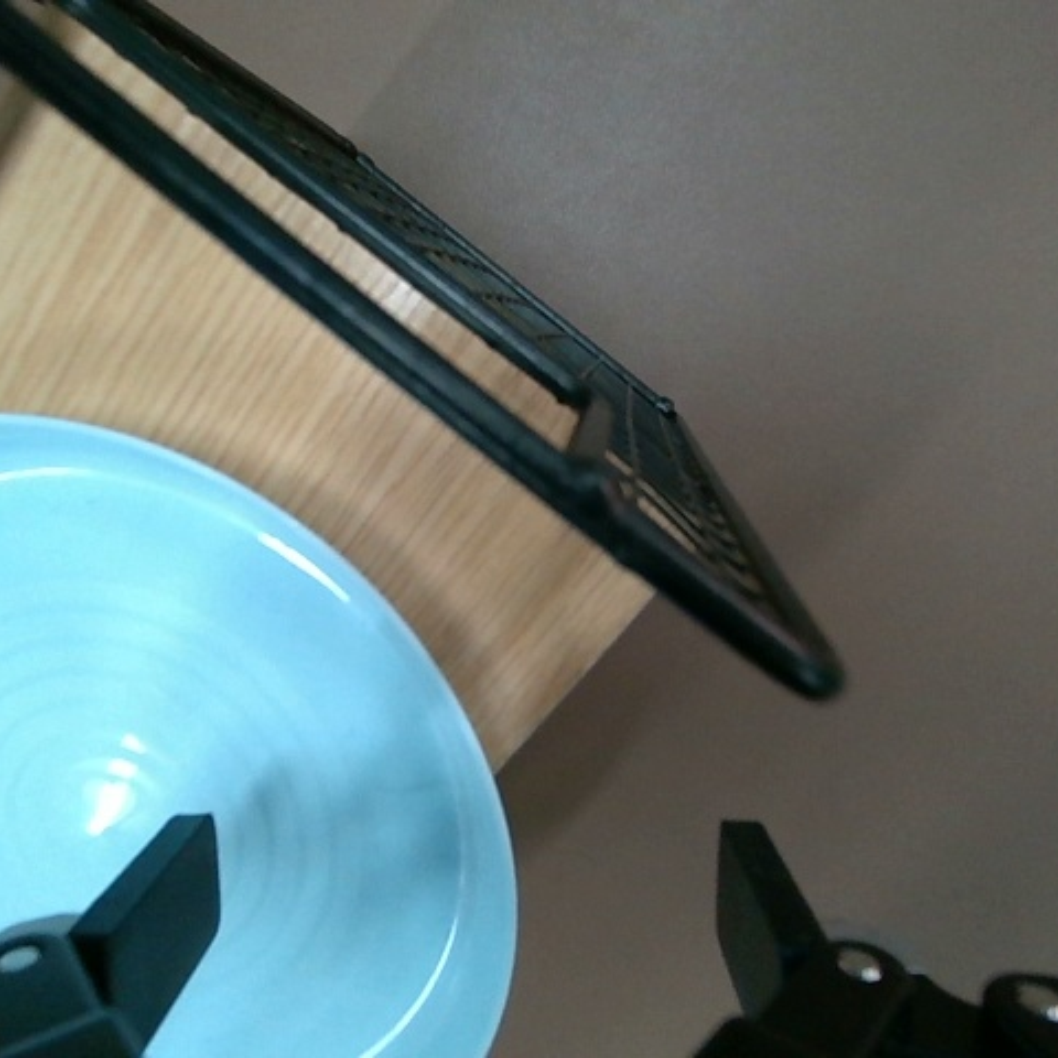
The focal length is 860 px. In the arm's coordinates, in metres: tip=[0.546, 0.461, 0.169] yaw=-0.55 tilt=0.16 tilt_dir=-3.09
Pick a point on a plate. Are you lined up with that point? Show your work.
Plate: pixel (89, 640)
Going straight down, the gripper lands at: (478, 836)
Offset right in the picture ≈ -0.082 m
Offset up in the picture ≈ 0.035 m
Picture right, in the arm's axes = (cos(yaw), sin(yaw)) = (cos(-0.55), sin(-0.55)) = (0.853, -0.523)
Picture up, in the arm's axes = (-sin(yaw), cos(yaw)) = (0.523, 0.853)
Move = offset right × picture right + offset up × picture up = -0.082 × (0.853, -0.523) + 0.035 × (0.523, 0.853) = (-0.052, 0.073) m
Target = tip + move = (0.546, 0.461) + (-0.052, 0.073) = (0.494, 0.534) m
Length of the move = √((-0.052)² + 0.073²) = 0.090 m
Lined up (within 0.02 m)? 0.090 ≥ 0.02, so no
